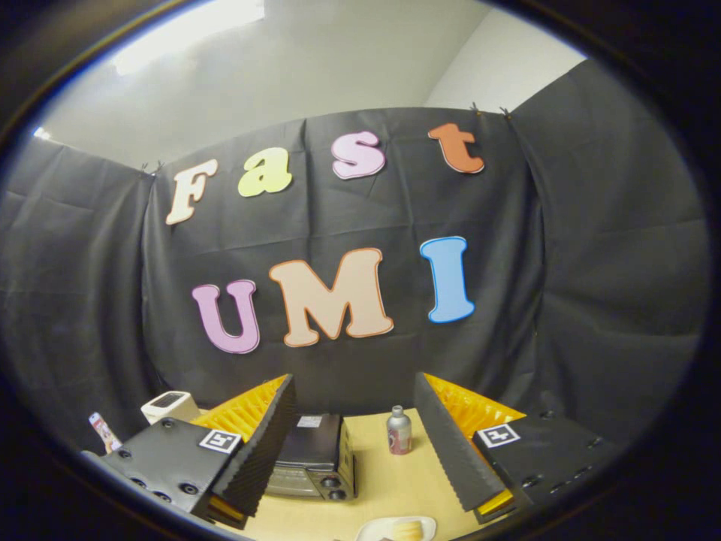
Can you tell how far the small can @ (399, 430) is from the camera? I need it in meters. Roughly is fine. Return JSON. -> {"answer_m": 0.46}
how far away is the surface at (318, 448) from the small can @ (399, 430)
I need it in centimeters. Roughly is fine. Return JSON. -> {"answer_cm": 22}
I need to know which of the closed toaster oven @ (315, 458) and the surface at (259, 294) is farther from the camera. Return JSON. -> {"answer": "surface at (259, 294)"}
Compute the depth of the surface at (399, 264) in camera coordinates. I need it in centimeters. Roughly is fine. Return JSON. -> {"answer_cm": 77}
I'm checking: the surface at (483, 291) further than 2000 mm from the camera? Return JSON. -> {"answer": false}
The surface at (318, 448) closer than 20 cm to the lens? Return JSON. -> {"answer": false}
